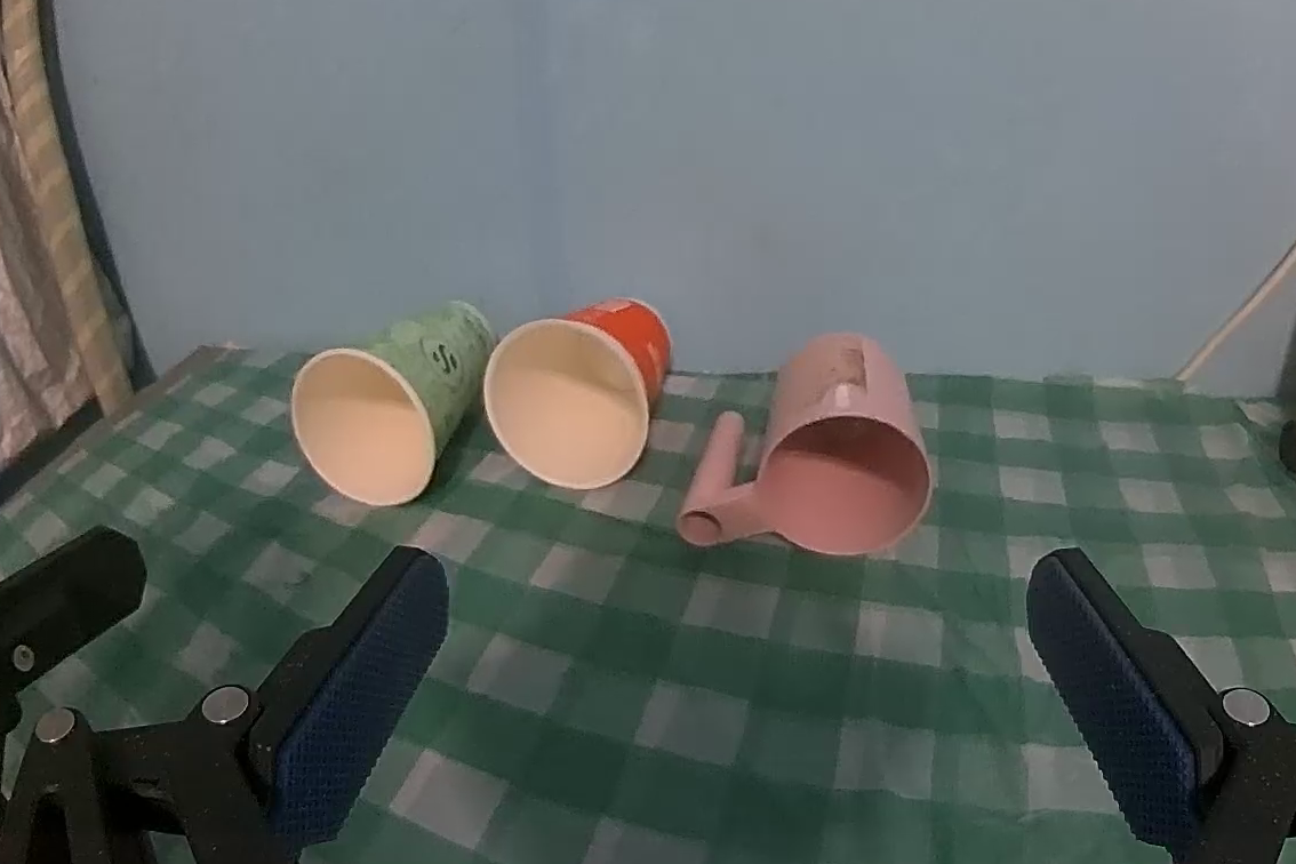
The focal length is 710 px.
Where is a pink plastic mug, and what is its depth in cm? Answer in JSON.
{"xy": [841, 482], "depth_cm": 32.8}
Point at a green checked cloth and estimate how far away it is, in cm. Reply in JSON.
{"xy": [759, 822], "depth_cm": 19.0}
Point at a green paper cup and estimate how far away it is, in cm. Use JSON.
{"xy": [378, 409], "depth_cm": 36.7}
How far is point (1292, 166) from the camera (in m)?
0.341
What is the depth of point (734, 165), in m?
0.400
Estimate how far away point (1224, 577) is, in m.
0.267
